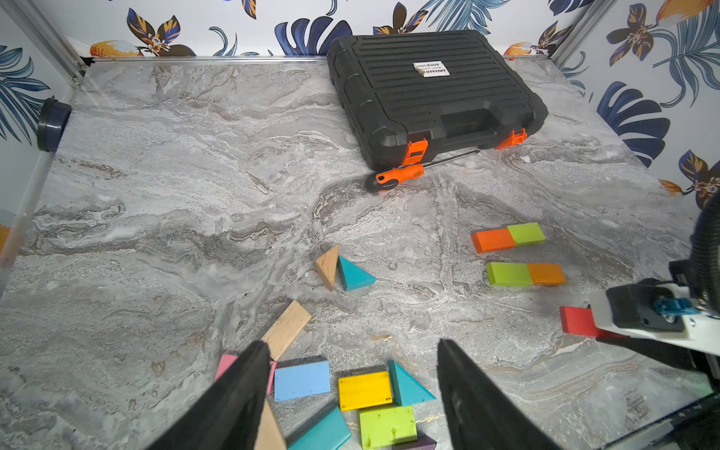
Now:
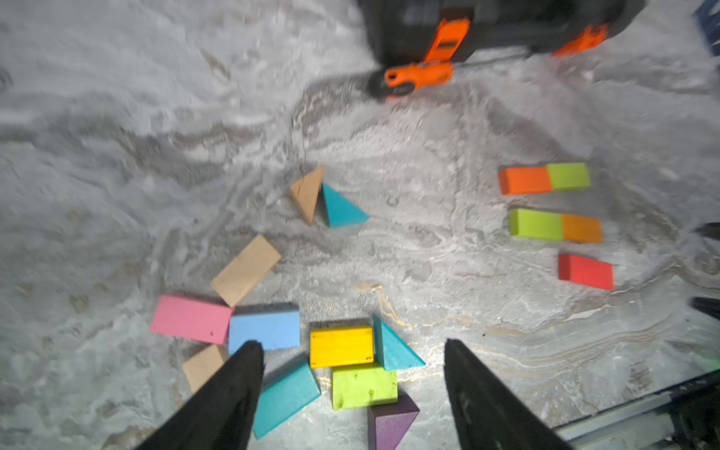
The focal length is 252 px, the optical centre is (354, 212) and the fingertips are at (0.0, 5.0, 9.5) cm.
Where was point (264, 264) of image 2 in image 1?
[299, 324]
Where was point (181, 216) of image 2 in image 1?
[235, 291]
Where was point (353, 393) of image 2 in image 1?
[379, 433]
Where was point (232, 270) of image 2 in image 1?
[274, 331]
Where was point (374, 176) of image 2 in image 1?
[376, 248]
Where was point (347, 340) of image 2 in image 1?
[369, 383]
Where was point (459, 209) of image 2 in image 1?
[446, 267]
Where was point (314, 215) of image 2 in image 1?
[334, 282]
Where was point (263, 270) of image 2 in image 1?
[298, 330]
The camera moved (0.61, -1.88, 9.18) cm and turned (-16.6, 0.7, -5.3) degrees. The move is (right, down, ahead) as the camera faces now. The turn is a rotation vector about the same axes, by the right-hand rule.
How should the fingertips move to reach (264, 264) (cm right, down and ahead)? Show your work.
Match in image 1: (299, 324)
Lens distortion: small
With the camera's turn undone = (299, 324) rotated by (16.6, -0.7, 5.3) degrees = (294, 240)
Shift in x = 294 - 264 = 30 px
Pixels from centre = 294 - 354 = -60 px
Depth = (focal length × move right - pixels from centre × move ahead) / shift = (252 × 0.61 - (-60) × 9.18) / 30 = (153.72 - (-550.8)) / 30 = 704.52 / 30 = 23.5 cm
Right of the camera ≈ -8.4 cm
Down from the camera ≈ 4.6 cm
From the fingertips = (right, down, depth) - fingertips = (-8.4, 4.6, 23.5) - (0.0, 5.0, 9.5) = (-8.4, -0.4, 14.0) cm
Between the fingers? no
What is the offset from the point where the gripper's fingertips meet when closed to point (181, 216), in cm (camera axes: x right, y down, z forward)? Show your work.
Match in image 1: (235, 291)
Lens distortion: small
With the camera's turn undone = (235, 291) rotated by (16.6, -0.7, 5.3) degrees = (233, 205)
Shift in x = 233 - 181 = 52 px
Pixels from centre = 233 - 354 = -121 px
Depth = (focal length × move right - pixels from centre × move ahead) / shift = (252 × 0.61 - (-121) × 9.18) / 52 = (153.72 - (-1110.78)) / 52 = 1264.5 / 52 = 24.3 cm
Right of the camera = (x - centre x) × depth / focal length = (181 - 354) × 24.3 / 252 = -16.7 cm
Down from the camera = (y - centre y) × depth / focal length = (216 - 212) × 24.3 / 252 = 0.4 cm
From the fingertips = (right, down, depth) - fingertips = (-16.7, 0.4, 24.3) - (0.0, 5.0, 9.5) = (-16.7, -4.6, 14.8) cm
Between the fingers? no
